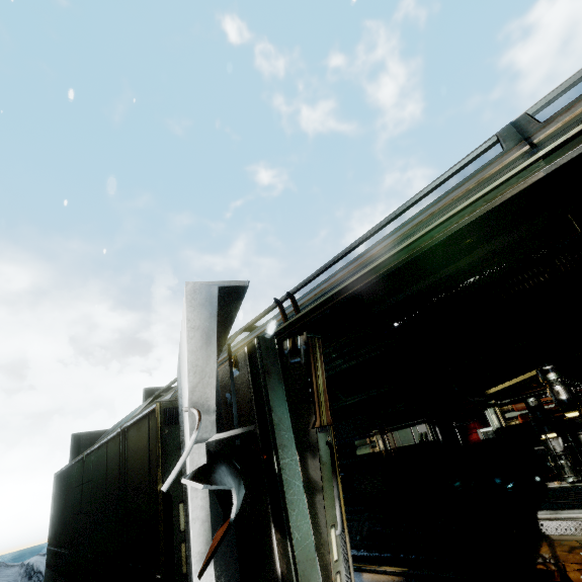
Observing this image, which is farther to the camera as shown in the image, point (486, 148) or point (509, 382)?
point (509, 382)

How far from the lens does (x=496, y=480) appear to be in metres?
8.45

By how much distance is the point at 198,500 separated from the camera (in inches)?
64.5

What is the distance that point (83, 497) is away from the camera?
207 inches

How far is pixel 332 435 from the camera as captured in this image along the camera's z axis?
2111mm

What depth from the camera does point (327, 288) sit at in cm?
238

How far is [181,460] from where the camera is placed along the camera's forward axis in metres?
1.29

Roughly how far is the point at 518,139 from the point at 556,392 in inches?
255

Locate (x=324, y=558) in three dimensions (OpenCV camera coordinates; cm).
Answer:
(20, 157, 183)

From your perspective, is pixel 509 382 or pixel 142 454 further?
pixel 509 382

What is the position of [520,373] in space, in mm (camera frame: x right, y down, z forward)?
(5326, 1943, 7297)

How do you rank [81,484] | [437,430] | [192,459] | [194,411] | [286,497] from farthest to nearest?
1. [437,430]
2. [81,484]
3. [286,497]
4. [192,459]
5. [194,411]

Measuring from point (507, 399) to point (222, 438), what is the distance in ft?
29.7

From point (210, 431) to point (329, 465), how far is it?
86cm

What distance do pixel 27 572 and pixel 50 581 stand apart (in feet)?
22.3

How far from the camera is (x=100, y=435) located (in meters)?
8.84

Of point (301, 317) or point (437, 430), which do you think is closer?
point (301, 317)

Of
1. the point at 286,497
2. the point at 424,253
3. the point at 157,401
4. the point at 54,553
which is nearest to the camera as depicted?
the point at 286,497

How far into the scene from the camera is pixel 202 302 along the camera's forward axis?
155cm

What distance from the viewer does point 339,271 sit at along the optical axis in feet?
8.35

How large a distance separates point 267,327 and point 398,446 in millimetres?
9188

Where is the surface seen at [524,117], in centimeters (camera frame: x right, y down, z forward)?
(147, -108, 204)

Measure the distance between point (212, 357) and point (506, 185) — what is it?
1.52m
